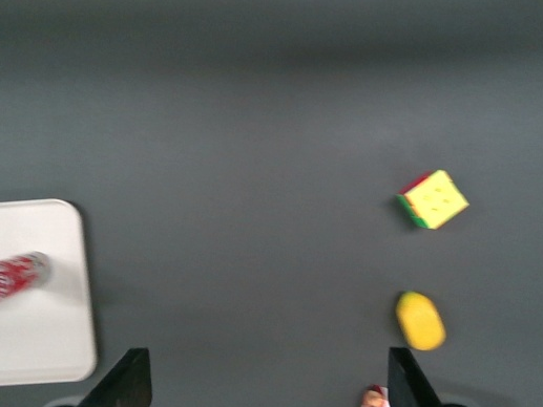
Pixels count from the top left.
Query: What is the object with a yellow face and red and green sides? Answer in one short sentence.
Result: It looks like a toy puzzle cube.
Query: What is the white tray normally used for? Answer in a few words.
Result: Holding or carrying things
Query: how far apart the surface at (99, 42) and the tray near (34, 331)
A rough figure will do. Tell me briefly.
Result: Straight line: 423 millimeters.
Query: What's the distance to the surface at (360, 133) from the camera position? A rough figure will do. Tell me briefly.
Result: It's about 558 millimeters away.
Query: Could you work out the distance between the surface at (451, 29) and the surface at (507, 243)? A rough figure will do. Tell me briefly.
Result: About 307 millimeters, straight-line.
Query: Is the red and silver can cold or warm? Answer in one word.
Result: Unknown
